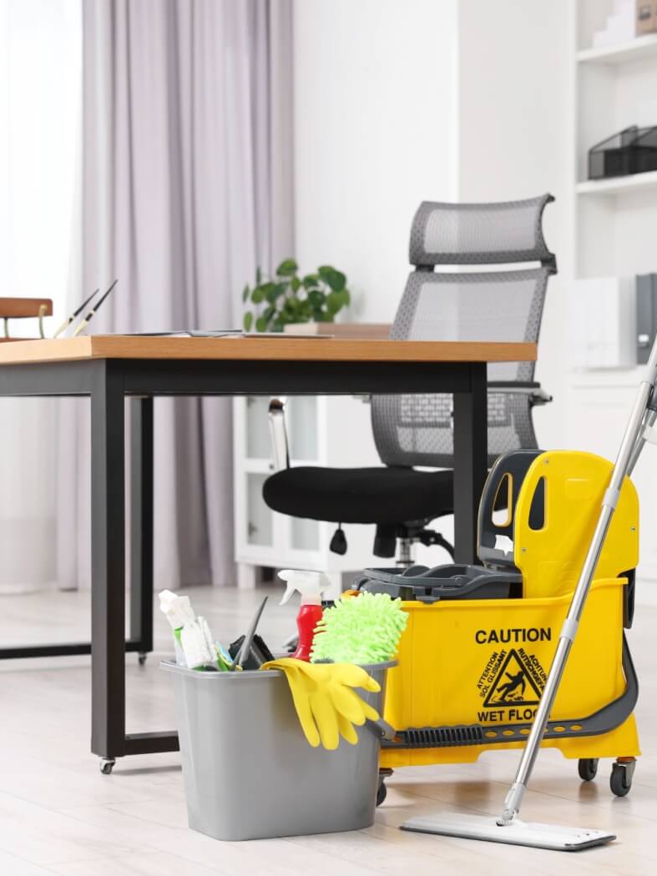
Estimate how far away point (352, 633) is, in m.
2.29
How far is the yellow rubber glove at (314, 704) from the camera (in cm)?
219.7
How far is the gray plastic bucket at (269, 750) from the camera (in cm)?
223.6
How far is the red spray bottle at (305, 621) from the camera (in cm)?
238.7
